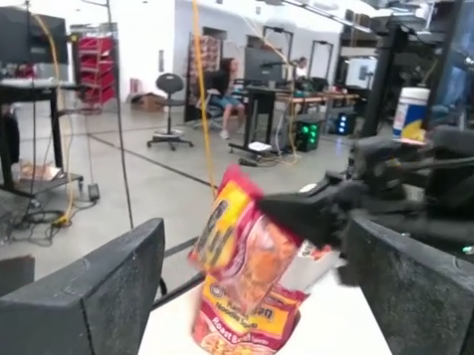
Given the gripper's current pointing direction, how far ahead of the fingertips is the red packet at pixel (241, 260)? Around 0.197 m forward.
